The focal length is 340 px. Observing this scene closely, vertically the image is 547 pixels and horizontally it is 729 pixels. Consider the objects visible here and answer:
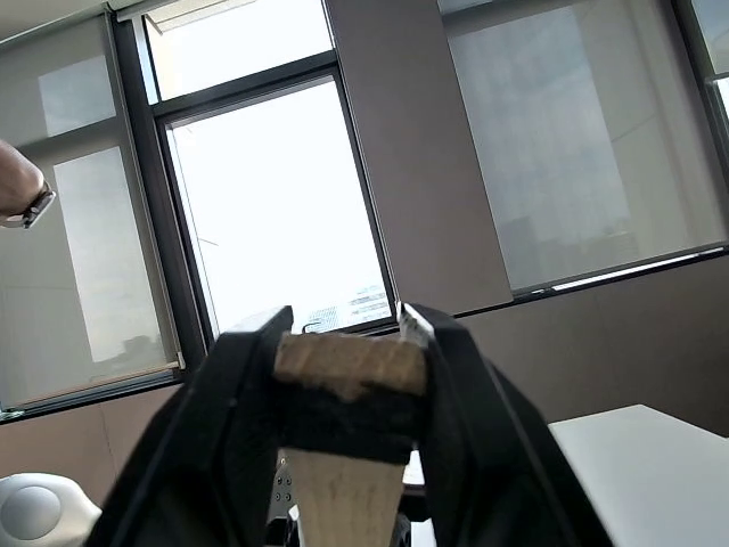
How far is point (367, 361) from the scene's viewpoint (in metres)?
0.077

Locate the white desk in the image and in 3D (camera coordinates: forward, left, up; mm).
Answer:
[643,438], at (640, -533, -269)

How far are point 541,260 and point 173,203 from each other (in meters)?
1.691

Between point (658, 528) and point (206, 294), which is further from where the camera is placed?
point (206, 294)

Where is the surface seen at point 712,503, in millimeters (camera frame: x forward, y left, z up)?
(449, -478, -281)

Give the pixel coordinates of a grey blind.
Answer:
(581, 147)

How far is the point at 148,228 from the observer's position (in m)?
1.612

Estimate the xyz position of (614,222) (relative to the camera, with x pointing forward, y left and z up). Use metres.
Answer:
(1.494, -1.116, 0.302)

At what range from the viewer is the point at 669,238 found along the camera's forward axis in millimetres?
1470

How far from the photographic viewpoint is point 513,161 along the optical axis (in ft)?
5.025

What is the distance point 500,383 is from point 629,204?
1.872 meters

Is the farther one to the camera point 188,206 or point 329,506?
point 188,206

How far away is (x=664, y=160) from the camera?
1.471 meters

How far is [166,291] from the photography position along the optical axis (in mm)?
1608

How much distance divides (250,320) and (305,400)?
2.2cm

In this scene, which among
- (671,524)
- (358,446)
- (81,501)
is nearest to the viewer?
(358,446)

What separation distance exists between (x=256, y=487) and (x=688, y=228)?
2.020 meters

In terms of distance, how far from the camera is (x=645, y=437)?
0.638 meters

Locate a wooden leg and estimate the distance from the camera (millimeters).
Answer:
(338,501), 94 millimeters

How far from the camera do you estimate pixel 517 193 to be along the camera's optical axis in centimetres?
152.9
